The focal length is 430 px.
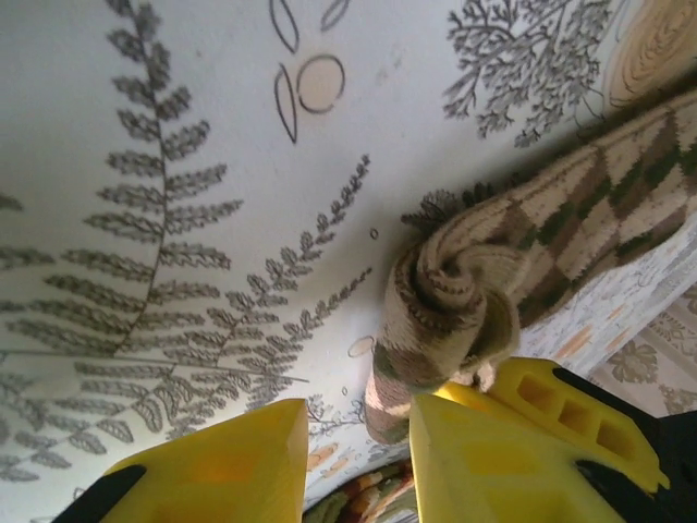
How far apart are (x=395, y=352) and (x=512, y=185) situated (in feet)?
0.157

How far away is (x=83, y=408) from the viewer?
0.224 feet

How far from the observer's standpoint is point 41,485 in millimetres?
76

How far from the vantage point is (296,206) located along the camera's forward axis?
0.066 m

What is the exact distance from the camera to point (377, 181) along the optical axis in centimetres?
7.2

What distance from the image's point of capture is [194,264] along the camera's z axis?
0.202 ft

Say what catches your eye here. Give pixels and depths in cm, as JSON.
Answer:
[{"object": "tight coil", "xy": [443, 300], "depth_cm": 8.1}]

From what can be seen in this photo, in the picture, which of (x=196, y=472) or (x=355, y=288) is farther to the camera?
(x=355, y=288)

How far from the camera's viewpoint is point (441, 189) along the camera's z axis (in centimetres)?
8.5

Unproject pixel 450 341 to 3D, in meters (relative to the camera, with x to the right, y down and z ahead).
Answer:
(0.020, 0.016, 0.087)

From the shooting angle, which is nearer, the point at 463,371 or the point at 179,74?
the point at 179,74

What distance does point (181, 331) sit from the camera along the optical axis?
6.9 cm

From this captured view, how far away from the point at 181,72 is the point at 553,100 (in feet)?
0.241

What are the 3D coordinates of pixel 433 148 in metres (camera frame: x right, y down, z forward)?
(0.014, -0.020, 0.075)

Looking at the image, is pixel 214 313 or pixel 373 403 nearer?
pixel 214 313

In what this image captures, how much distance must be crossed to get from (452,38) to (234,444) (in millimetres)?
72

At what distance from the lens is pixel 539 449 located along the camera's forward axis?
6.7 centimetres

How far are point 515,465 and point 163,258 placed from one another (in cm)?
6.5
